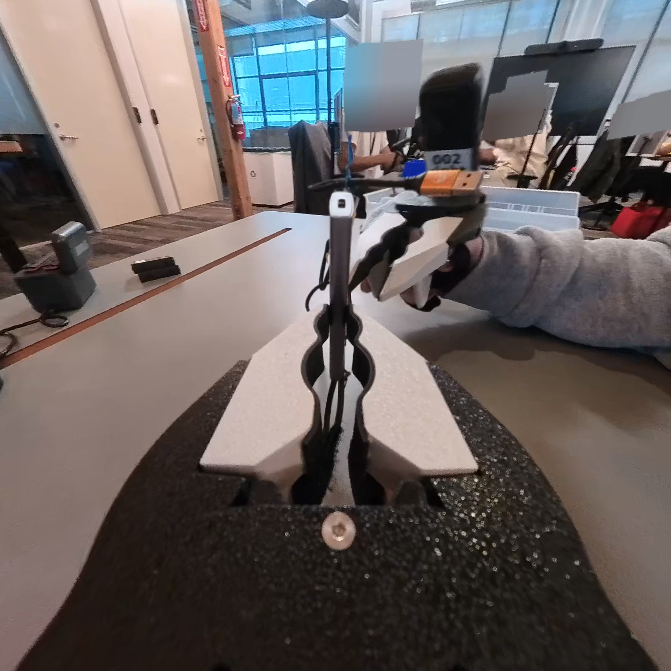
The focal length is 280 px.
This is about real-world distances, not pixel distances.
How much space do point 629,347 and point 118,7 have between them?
5157 mm

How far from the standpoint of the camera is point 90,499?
0.547 ft

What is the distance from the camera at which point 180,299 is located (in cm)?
37.4

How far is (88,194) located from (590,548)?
449.4cm

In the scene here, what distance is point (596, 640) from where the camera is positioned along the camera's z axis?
0.135 feet

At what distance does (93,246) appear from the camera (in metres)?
2.838

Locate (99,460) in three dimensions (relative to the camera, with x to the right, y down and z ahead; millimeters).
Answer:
(-156, 83, 187)

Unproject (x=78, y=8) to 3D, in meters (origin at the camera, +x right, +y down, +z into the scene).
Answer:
(-2.524, -3.218, 2.768)

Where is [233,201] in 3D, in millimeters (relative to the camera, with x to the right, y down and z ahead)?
(-1278, -1676, 3520)

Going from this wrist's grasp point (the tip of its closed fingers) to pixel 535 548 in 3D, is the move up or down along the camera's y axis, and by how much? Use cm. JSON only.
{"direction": "down", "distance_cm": 5.4}

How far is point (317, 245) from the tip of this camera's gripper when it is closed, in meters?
0.453

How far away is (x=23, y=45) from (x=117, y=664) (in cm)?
450.3

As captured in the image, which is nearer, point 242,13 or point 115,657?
point 115,657

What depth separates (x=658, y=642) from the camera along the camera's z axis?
0.391ft

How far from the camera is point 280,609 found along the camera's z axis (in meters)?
0.041

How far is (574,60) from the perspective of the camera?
12.445 feet

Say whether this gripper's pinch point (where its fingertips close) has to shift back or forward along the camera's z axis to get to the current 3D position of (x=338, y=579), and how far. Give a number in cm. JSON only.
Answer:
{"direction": "back", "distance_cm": 10.8}

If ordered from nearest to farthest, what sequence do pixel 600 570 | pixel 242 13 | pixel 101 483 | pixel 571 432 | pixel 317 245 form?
pixel 600 570 → pixel 101 483 → pixel 571 432 → pixel 317 245 → pixel 242 13

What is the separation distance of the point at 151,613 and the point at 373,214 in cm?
27.4

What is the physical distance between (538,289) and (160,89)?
202.24 inches

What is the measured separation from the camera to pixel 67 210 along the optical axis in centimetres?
306.7

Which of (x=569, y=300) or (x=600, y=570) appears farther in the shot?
(x=569, y=300)

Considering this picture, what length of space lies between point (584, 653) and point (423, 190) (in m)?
0.292

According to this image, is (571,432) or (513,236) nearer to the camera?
(571,432)

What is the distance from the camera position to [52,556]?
0.471 feet

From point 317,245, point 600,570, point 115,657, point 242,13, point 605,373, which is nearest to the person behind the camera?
point 115,657

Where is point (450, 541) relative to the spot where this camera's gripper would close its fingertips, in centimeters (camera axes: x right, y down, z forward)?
(2.0, 5.1, -10.4)
